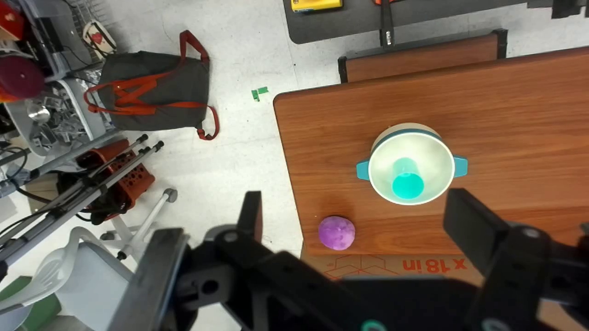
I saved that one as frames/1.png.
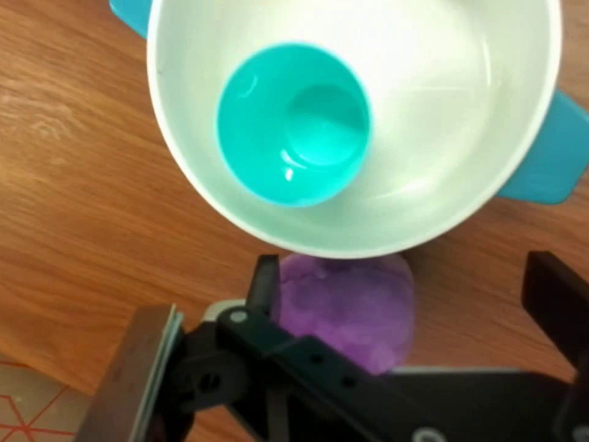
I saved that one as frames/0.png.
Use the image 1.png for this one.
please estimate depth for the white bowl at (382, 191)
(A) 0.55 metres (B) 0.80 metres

(A)

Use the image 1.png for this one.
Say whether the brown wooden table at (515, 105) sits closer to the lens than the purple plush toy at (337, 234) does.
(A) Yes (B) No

(A)

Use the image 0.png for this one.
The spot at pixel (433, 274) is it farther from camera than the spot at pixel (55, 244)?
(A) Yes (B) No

(B)

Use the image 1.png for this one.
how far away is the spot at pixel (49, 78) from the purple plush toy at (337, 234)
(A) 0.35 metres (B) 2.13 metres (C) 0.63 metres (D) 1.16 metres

(D)

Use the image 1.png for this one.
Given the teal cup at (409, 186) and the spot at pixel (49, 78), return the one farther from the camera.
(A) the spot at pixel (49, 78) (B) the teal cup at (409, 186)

(A)

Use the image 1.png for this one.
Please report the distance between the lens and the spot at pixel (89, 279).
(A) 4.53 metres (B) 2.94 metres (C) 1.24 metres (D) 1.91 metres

(C)

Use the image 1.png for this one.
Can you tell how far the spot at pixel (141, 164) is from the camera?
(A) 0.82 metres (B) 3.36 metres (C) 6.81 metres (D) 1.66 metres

(D)

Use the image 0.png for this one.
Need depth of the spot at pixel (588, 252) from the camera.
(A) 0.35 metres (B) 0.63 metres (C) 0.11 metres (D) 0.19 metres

(D)

